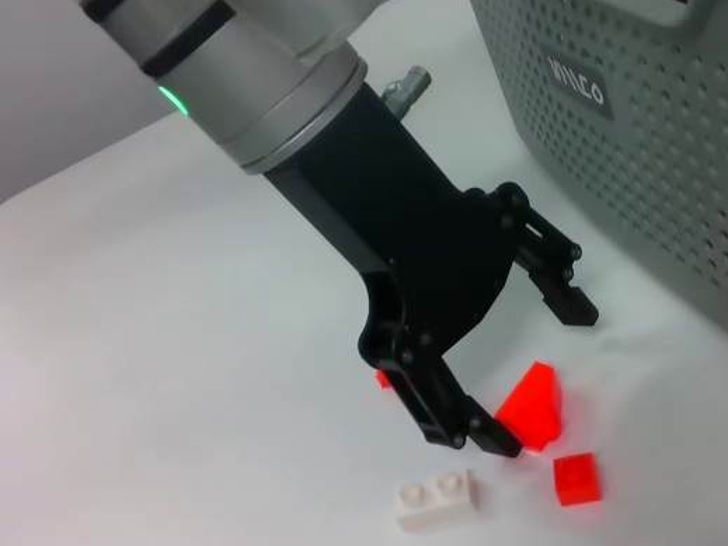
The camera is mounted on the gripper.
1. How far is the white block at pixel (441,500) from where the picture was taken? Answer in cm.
About 34 cm
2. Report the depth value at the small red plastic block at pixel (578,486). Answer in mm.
About 316 mm
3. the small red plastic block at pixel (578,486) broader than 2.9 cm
No
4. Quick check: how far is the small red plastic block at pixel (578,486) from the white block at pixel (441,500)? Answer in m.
About 0.06 m
